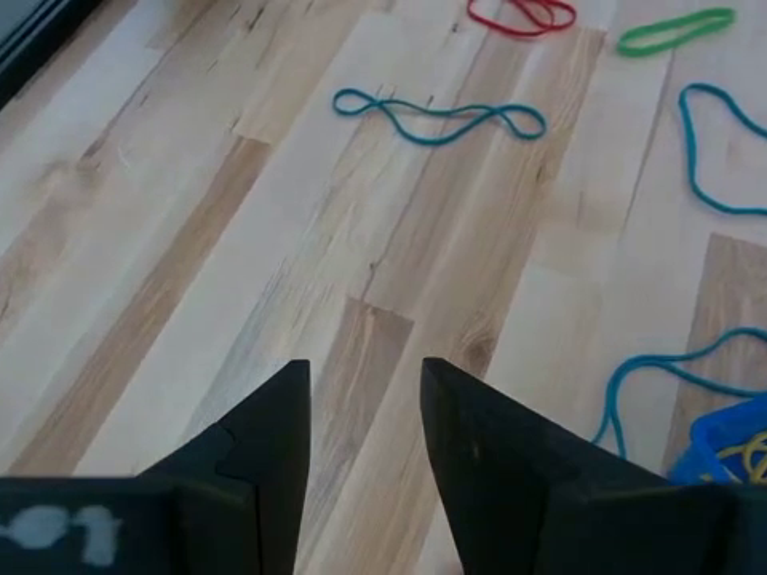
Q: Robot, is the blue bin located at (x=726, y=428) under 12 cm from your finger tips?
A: No.
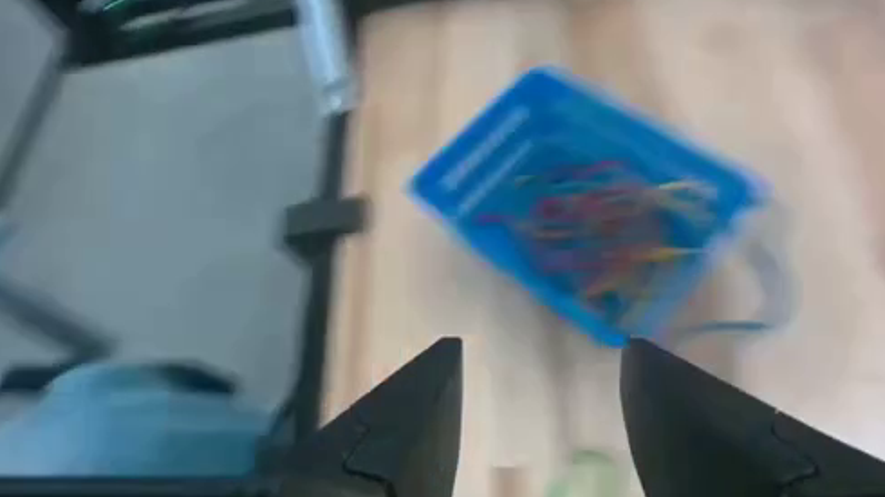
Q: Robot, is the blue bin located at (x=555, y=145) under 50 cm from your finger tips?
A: Yes.
